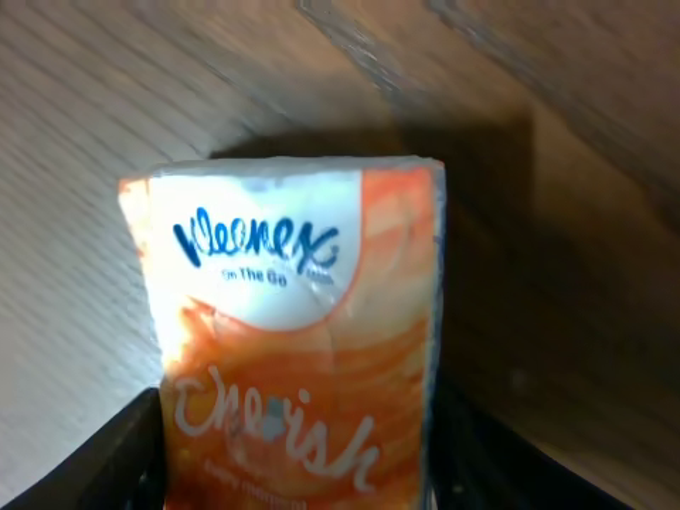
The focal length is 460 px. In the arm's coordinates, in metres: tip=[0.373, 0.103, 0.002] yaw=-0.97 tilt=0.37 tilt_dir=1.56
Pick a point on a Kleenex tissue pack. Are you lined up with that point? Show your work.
Kleenex tissue pack: pixel (293, 353)
Going straight down, the gripper lands at: (281, 421)
Offset right in the image ~ 0.008 m
Offset up in the image ~ 0.025 m
Image right, in the arm's axes = (cos(yaw), sin(yaw)) = (cos(-0.97), sin(-0.97)) = (0.565, -0.825)
Image up, in the arm's axes = (-sin(yaw), cos(yaw)) = (0.825, 0.565)
Move = offset right * image right + offset up * image up = 0.008 * (0.565, -0.825) + 0.025 * (0.825, 0.565) = (0.025, 0.008) m
Target = tip + move = (0.373, 0.103) + (0.025, 0.008) = (0.398, 0.111) m
Distance to move = sqrt(0.025**2 + 0.008**2) = 0.026 m
Lined up (within 0.02 m)? 0.026 >= 0.02, so no
